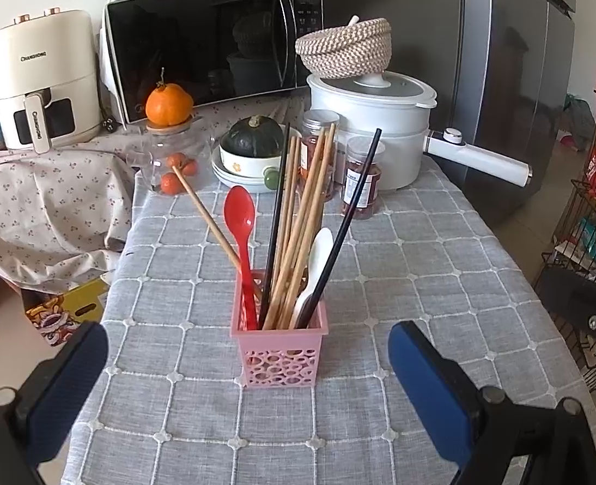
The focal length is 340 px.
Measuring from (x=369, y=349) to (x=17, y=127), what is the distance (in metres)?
0.716

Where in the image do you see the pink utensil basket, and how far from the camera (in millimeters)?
(279, 348), 266 millimeters

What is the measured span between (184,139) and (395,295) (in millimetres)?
415

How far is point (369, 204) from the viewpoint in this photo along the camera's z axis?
512 mm

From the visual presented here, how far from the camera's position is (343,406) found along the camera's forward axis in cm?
29.9

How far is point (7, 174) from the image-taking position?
0.464 meters

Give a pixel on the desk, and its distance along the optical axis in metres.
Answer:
(398,269), 0.448 metres

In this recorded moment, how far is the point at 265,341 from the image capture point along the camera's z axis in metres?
0.259

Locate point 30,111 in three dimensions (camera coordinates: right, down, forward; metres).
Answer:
(-0.457, -0.231, 0.412)

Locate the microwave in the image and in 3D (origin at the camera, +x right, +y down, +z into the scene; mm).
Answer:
(207,42), at (-158, -376, 534)

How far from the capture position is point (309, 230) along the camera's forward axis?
0.921 ft

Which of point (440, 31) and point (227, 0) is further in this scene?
point (440, 31)

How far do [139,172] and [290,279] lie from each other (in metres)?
0.467

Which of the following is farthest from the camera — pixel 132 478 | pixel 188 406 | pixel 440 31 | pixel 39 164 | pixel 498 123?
pixel 498 123

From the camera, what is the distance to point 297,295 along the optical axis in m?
0.291

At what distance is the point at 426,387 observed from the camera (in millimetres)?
87

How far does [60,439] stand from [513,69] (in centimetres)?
88.9

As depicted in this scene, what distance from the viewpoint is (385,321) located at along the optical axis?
38.2 centimetres

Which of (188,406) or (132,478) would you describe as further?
(188,406)

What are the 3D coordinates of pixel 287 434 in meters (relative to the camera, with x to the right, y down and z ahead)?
(-0.004, 0.178, 0.275)
